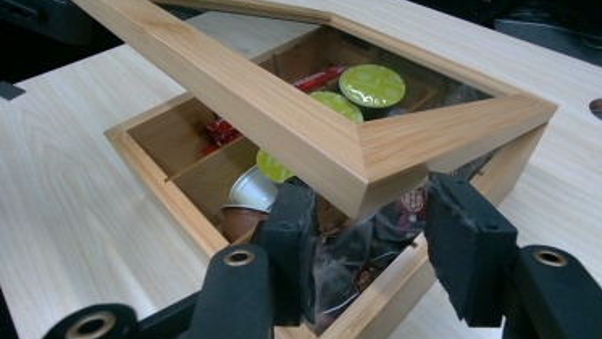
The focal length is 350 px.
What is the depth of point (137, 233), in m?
0.282
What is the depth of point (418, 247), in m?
0.184
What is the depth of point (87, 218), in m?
0.293
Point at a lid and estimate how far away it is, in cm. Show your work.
Pixel: (372, 84)
Endpoints: (341, 86), (404, 86)
Size in the image = 404 - 341 = 63 px
True size ~ 5.2 cm
Depth = focal length * true size / size in the image = 350 * 5.2 / 63 = 28.9 cm
